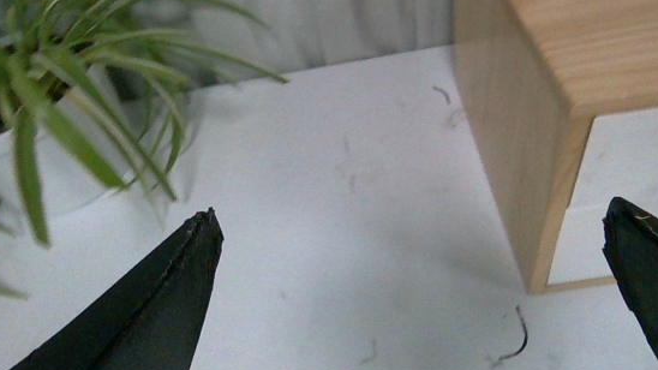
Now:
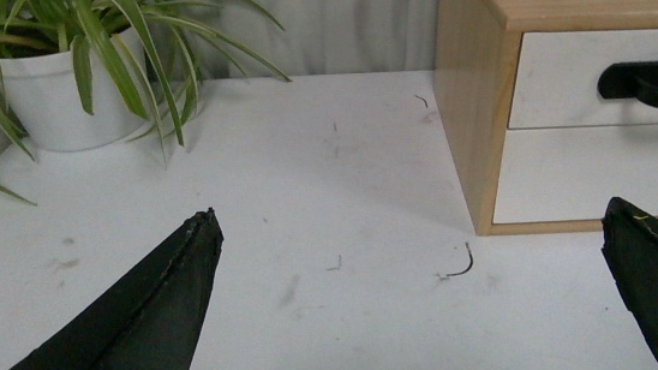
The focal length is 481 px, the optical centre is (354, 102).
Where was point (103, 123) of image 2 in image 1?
[81, 182]
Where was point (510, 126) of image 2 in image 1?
[571, 208]
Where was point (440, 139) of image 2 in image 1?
[469, 151]
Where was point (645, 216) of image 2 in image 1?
on the gripper
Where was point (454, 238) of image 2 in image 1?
[502, 301]
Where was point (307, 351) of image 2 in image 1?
out of view
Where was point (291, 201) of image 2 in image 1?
[308, 262]
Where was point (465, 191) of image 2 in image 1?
[507, 231]
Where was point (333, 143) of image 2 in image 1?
[346, 170]
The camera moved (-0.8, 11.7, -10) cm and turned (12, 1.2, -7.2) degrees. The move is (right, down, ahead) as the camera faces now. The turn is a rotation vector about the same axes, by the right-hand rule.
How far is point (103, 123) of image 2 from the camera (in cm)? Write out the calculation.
Same point in image 1: (81, 182)
Lens distortion: small
Corrected for the turn = (81, 182) rotated by (-12, -1.2, 7.2) degrees = (38, 253)
Disparity in y = 253 − 123 = 130 px
Pixels from centre = 253 − 102 = 151 px
Depth = (focal length × move down − pixels from centre × move ahead) ÷ disparity = (481 × 11.7 − 151 × (-10)) ÷ 130 = (5627.7 − (-1510)) ÷ 130 = 7137.7 ÷ 130 = 54.9 cm
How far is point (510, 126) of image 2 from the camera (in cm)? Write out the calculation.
Same point in image 1: (571, 208)
Lens distortion: small
Corrected for the turn = (571, 208) rotated by (-12, -1.2, 7.2) degrees = (553, 347)
Disparity in y = 347 − 126 = 221 px
Pixels from centre = 347 − 102 = 245 px
Depth = (focal length × move down − pixels from centre × move ahead) ÷ disparity = (481 × 11.7 − 245 × (-10)) ÷ 221 = (5627.7 − (-2450)) ÷ 221 = 8077.7 ÷ 221 = 36.6 cm
